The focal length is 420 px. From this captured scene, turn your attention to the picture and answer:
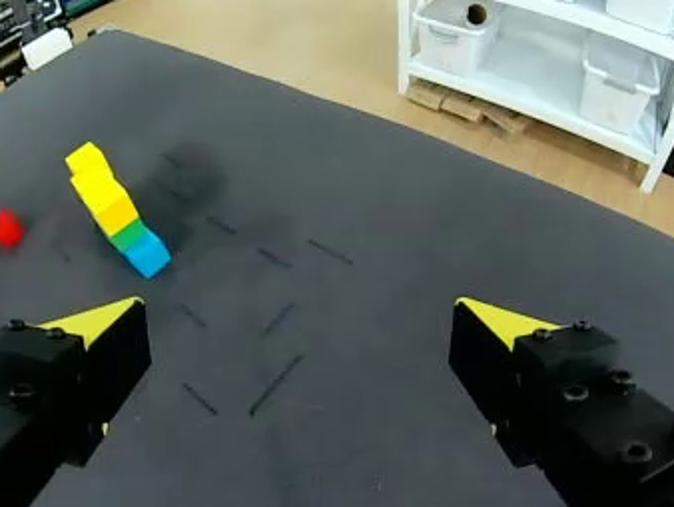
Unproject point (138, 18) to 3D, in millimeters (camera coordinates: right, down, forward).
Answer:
(-1534, -1730, 2599)

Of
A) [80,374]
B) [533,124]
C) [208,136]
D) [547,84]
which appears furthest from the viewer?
[533,124]

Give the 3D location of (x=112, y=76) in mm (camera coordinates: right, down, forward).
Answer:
(-376, -279, 586)

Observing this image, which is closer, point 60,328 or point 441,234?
point 60,328

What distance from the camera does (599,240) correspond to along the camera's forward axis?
34.1cm

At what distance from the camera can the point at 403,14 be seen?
142.1 cm

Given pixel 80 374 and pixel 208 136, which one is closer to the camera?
pixel 80 374

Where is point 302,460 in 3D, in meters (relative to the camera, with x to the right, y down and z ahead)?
(-0.021, 0.141, 0.261)

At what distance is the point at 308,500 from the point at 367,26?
7.834 feet

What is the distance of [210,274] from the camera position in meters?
0.354

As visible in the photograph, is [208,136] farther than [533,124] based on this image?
No

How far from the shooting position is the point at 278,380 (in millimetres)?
296

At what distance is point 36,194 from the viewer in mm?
423

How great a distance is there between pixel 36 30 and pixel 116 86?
2299mm

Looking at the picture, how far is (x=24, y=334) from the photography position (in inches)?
2.76

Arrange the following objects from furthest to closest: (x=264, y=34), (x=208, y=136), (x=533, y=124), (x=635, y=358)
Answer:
(x=264, y=34)
(x=533, y=124)
(x=208, y=136)
(x=635, y=358)

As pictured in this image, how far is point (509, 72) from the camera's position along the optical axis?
1444 millimetres

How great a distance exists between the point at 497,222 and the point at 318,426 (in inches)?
9.15

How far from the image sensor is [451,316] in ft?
1.043

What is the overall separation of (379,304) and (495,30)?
63.89 inches

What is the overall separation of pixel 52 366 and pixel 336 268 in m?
0.293

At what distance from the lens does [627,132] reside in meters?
1.204

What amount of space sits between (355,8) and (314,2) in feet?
1.083
